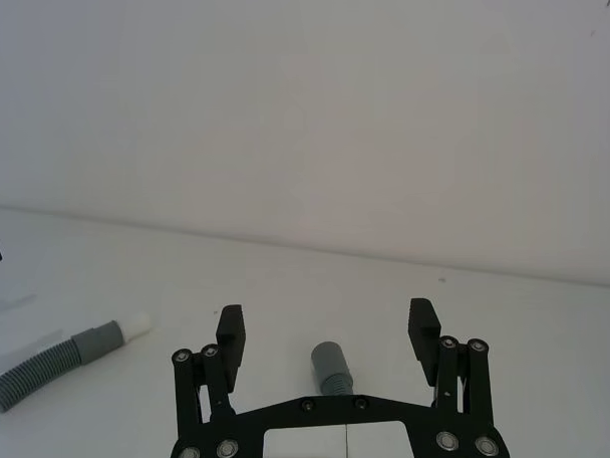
[INFO] point x=532, y=321 observed depth: 40.8 cm
[INFO] point x=96, y=41 depth value: 47.5 cm
[INFO] additional distance point x=508, y=187 beyond point x=168, y=354: 11.1 cm
[INFO] measured distance point x=508, y=187 to point x=96, y=41: 52.6 cm
[INFO] depth of point x=313, y=425: 11.4 cm
[INFO] point x=601, y=39 z distance from camera: 38.3 cm
[INFO] camera depth of point x=101, y=91: 50.7 cm
